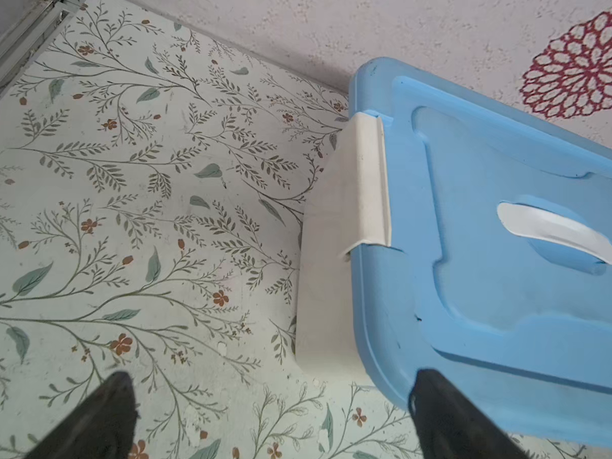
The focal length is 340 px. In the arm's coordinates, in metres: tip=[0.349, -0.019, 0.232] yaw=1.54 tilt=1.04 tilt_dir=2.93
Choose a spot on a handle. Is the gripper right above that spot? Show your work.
Handle: pixel (529, 222)
Going straight down, the gripper lands at: (190, 410)
Offset right in the picture ≈ 0.206 m
Offset up in the picture ≈ 0.105 m
Picture right, in the arm's axes = (cos(yaw), sin(yaw)) = (cos(1.54), sin(1.54)) = (0.031, 1.000)
Picture up, in the arm's axes = (-sin(yaw), cos(yaw)) = (-1.000, 0.031)
Move = offset right * picture right + offset up * picture up = 0.206 * (0.031, 1.000) + 0.105 * (-1.000, 0.031) = (-0.099, 0.209) m
New position = tip + move = (0.349, -0.019) + (-0.099, 0.209) = (0.250, 0.190) m
Distance to move = sqrt((-0.099)^2 + 0.209^2) = 0.231 m
Lined up (within 0.02 m)? 0.231 >= 0.02, so no
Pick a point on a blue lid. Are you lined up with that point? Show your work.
Blue lid: pixel (587, 347)
Going straight down, the gripper lands at: (190, 410)
Offset right in the picture ≈ 0.220 m
Offset up in the picture ≈ 0.029 m
Picture right, in the arm's axes = (cos(yaw), sin(yaw)) = (cos(1.54), sin(1.54)) = (0.031, 1.000)
Picture up, in the arm's axes = (-sin(yaw), cos(yaw)) = (-1.000, 0.031)
Move = offset right * picture right + offset up * picture up = 0.220 * (0.031, 1.000) + 0.029 * (-1.000, 0.031) = (-0.022, 0.221) m
New position = tip + move = (0.349, -0.019) + (-0.022, 0.221) = (0.327, 0.202) m
Distance to move = sqrt((-0.022)^2 + 0.221^2) = 0.222 m
Lined up (within 0.02 m)? 0.222 >= 0.02, so no
